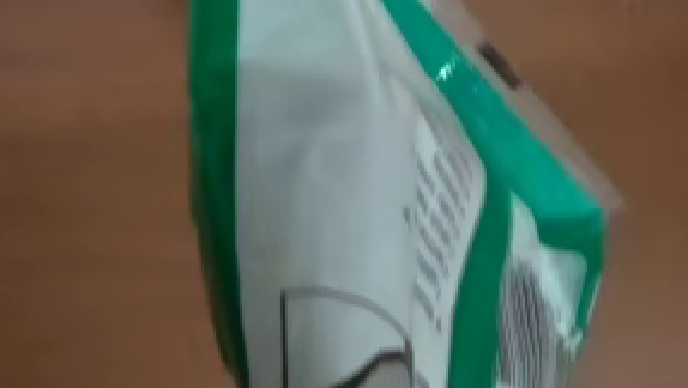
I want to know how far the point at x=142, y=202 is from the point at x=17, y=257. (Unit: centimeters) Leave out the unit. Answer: 6.7
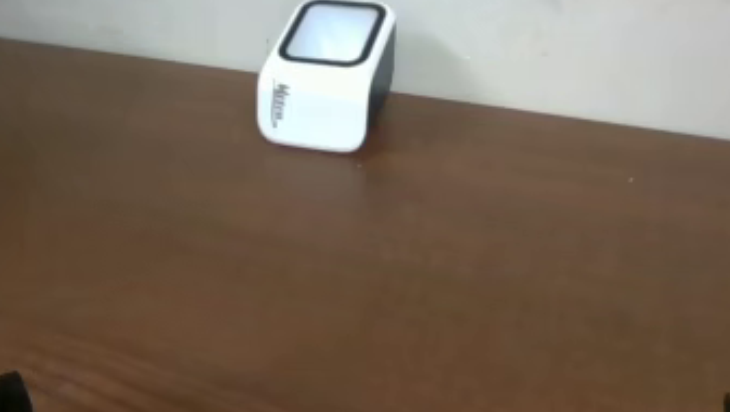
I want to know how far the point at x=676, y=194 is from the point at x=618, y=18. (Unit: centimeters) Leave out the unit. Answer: 15.4
